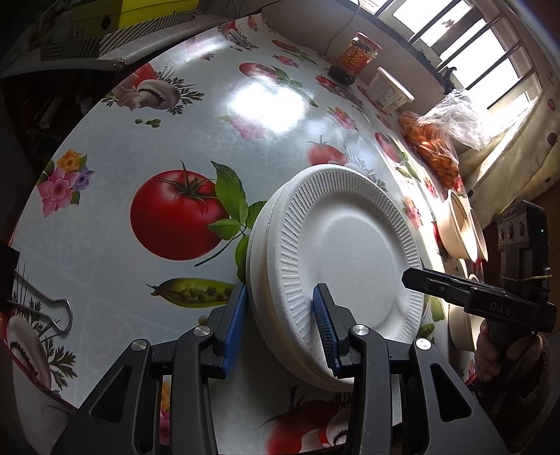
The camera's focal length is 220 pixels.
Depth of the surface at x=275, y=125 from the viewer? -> 0.210 m
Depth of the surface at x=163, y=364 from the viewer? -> 0.061 m
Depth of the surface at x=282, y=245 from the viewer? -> 0.119 m
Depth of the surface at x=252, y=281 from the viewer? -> 0.115 m
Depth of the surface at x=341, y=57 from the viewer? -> 0.344 m
